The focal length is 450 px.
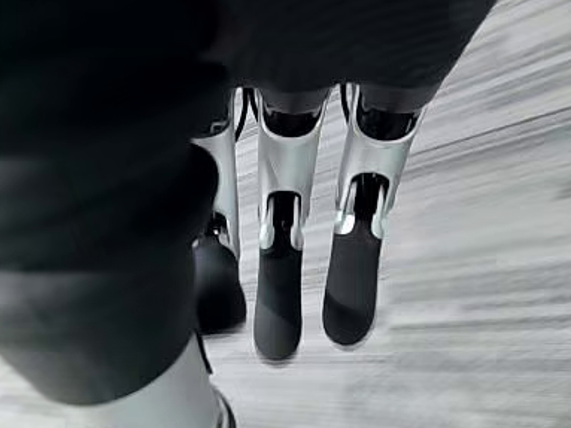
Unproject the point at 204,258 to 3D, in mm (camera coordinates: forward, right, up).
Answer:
(130, -24, -13)

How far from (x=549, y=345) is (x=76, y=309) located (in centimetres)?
58.2

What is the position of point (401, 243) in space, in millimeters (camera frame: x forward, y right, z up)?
(642, 161, -44)

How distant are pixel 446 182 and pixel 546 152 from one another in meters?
0.113

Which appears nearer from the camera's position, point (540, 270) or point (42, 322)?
point (42, 322)

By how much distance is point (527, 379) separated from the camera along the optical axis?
52.7 cm

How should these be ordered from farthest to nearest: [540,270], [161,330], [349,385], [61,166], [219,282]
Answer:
[349,385] > [540,270] > [219,282] > [161,330] > [61,166]

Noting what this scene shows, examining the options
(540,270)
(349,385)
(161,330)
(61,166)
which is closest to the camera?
(61,166)

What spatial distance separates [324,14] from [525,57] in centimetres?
61.7

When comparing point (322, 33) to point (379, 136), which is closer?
point (322, 33)

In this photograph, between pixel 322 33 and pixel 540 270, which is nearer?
pixel 322 33

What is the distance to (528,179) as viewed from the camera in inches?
22.24

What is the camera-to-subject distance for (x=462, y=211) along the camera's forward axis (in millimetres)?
602

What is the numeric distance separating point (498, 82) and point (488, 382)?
373 mm

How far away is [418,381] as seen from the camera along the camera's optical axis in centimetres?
59.3

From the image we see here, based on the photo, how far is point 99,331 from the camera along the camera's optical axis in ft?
0.201

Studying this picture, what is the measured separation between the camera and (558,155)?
1.811 ft

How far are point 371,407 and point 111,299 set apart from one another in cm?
63.5

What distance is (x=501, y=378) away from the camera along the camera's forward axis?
21.31 inches

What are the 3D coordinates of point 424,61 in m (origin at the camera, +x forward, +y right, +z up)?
(0.101, 0.029, 0.032)

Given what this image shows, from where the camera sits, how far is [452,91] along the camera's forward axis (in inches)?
25.31

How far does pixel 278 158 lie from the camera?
13.9 centimetres
